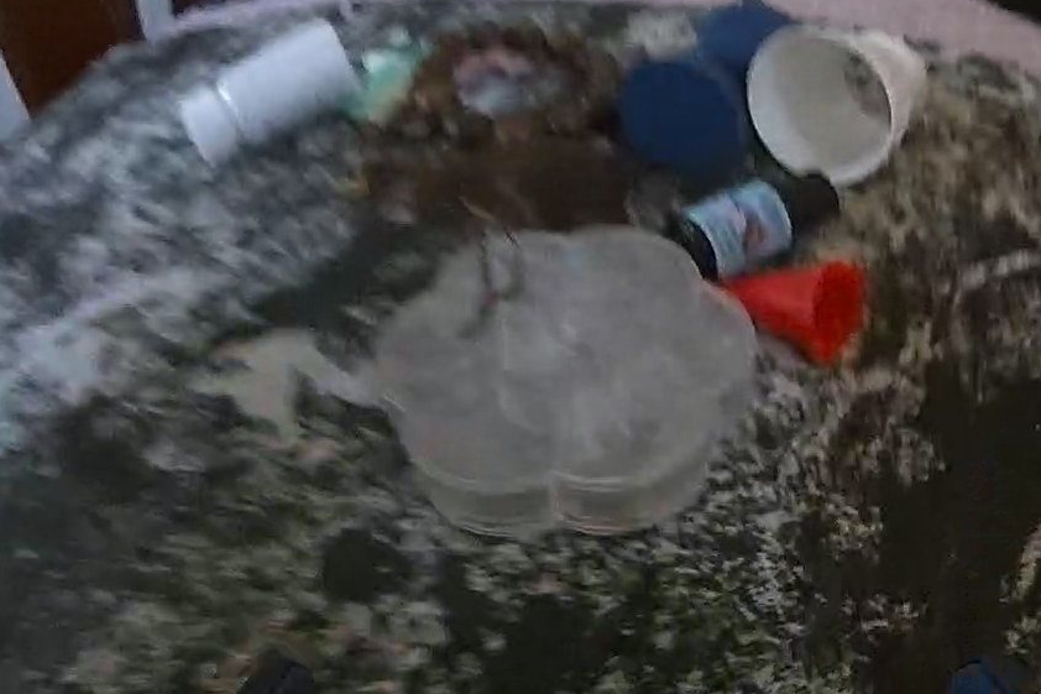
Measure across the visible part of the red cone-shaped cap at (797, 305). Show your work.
Physical size: about 2.8 cm
Edge pixels: (791, 266), (806, 359)
Apparent size = sqrt((806 - 791)^2 + (359 - 266)^2) = 94 px
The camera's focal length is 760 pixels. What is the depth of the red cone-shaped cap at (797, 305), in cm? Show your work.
Depth = focal length * physical size / apparent size = 760 * 2.8 / 94 = 22.6 cm
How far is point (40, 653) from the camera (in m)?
0.164
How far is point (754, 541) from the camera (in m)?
0.182
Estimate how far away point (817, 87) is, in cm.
27.0
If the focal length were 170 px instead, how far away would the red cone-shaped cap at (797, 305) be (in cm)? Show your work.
Depth = focal length * physical size / apparent size = 170 * 2.8 / 94 = 5.1 cm
